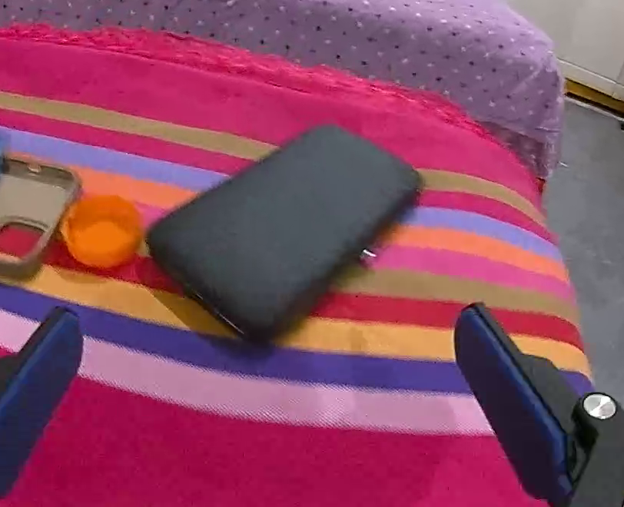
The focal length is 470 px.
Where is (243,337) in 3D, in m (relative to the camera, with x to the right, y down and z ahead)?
(-0.028, 0.036, 0.195)

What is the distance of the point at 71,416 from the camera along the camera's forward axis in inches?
6.02

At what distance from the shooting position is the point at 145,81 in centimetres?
29.9

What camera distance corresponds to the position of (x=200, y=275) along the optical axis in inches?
7.89

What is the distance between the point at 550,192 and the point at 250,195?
1414 mm

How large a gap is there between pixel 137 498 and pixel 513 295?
0.677 ft

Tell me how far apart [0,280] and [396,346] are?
0.18 metres

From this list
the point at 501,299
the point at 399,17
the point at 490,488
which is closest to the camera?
the point at 490,488

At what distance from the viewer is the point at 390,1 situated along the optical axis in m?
0.81

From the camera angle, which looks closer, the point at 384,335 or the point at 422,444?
the point at 422,444

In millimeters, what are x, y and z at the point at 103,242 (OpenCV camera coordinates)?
(-98, -3, 210)

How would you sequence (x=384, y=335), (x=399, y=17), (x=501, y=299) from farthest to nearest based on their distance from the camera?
(x=399, y=17)
(x=501, y=299)
(x=384, y=335)

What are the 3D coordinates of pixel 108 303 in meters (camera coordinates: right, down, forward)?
(-0.087, 0.024, 0.193)

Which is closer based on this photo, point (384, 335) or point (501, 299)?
point (384, 335)

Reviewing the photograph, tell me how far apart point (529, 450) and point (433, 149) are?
0.27 metres

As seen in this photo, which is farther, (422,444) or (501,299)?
(501,299)

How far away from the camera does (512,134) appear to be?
90.4cm

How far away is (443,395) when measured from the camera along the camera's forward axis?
194 mm

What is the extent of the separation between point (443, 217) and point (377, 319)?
9.3 cm

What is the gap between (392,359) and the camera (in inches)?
7.99

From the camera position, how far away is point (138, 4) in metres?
0.78

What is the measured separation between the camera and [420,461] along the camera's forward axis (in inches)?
6.71

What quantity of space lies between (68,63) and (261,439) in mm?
284
